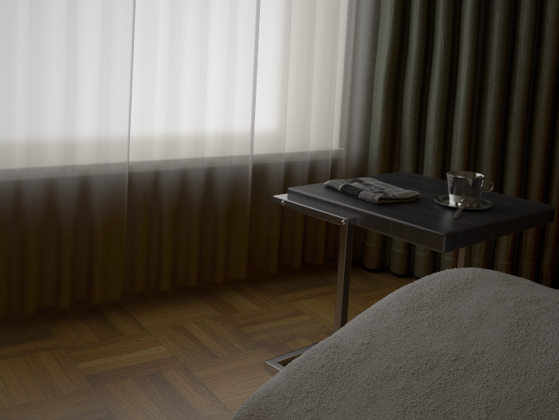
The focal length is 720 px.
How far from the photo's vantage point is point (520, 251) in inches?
109

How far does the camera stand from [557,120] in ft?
8.71

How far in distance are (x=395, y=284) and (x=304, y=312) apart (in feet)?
1.57

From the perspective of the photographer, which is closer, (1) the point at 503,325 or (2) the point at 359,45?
(1) the point at 503,325

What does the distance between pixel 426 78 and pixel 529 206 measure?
982 mm

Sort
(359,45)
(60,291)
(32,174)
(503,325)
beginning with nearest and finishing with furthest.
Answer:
(503,325) < (32,174) < (60,291) < (359,45)

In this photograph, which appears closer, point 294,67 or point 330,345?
point 330,345

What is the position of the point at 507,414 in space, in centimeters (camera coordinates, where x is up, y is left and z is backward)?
(-27, -31, -101)

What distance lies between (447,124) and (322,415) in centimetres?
185

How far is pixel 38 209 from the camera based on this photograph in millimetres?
2208

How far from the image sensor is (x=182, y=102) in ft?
7.87

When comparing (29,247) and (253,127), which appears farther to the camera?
(253,127)

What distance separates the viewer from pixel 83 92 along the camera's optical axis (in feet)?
7.29

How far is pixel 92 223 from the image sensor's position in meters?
2.32

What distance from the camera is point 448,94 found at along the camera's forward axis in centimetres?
268

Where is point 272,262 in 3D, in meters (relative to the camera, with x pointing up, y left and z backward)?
(-0.19, 0.03, -2.73)

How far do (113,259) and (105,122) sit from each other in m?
0.45

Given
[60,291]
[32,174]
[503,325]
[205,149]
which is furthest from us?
[205,149]

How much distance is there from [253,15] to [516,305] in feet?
5.06

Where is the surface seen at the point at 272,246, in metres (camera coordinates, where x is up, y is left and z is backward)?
(-0.13, 0.03, -2.71)

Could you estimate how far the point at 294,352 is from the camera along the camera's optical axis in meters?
2.15

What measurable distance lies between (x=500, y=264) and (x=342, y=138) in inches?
30.0

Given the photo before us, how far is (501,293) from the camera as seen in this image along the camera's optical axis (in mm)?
1274
